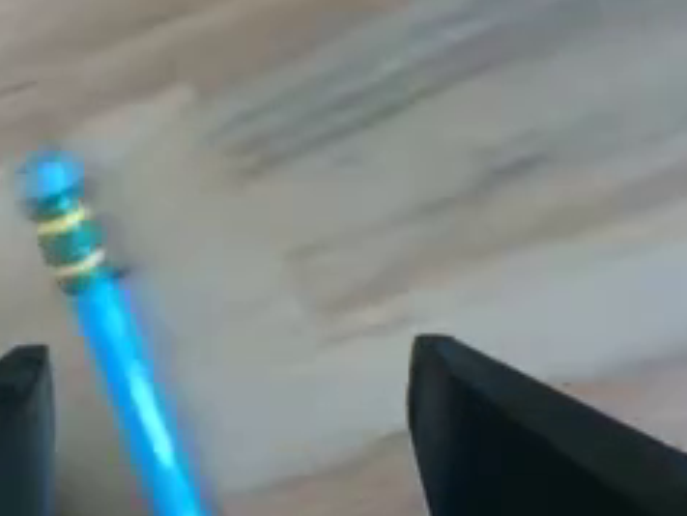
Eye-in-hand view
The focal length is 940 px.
distance from camera to the spot at <163, 4>?
=> 11.0 cm
More than 3 cm between the camera and the spot at <543, 465>?
=> yes
Of the spot at <126, 210> and the spot at <453, 413>, which lies nearer to the camera?
=> the spot at <453, 413>
What distance separates the spot at <523, 91> from the camera?
=> 11.6 cm
The spot at <523, 91> to the spot at <453, 413>, how far?
=> 4.0 cm
Can you tell how far the spot at <85, 56> is from the camera?
=> 11.3 cm
